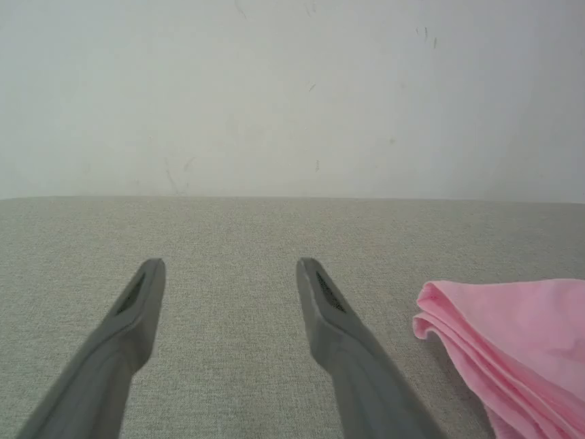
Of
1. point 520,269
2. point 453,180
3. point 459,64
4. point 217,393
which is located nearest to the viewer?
point 217,393

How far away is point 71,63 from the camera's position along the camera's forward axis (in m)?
0.453

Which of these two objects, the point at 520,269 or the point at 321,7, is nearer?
the point at 520,269

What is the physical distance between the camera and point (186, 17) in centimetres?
45.1

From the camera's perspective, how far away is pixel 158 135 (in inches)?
21.11

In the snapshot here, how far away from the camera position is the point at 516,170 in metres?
0.688

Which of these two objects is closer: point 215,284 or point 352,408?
point 352,408

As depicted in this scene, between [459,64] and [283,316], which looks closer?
[283,316]

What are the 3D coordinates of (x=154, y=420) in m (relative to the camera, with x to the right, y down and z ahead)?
(-0.075, 0.111, 0.174)

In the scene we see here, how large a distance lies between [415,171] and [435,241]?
33.5 centimetres

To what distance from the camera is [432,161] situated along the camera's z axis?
2.132 feet

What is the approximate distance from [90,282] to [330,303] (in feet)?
0.818

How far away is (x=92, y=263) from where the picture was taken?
0.278m

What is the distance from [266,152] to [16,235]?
0.389 m

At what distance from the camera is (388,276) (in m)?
0.294

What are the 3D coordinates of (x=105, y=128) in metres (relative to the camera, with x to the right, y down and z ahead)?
(-0.308, -0.151, 0.513)

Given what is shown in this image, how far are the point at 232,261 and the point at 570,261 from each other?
31.5 centimetres

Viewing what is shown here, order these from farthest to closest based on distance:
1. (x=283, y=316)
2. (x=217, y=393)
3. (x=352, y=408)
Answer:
1. (x=283, y=316)
2. (x=217, y=393)
3. (x=352, y=408)

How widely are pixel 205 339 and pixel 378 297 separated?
5.32 inches

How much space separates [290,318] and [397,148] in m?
0.466

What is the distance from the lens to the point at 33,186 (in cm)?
54.5

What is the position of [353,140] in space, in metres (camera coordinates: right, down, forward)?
(0.102, -0.136, 0.600)

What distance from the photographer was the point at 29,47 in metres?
0.430
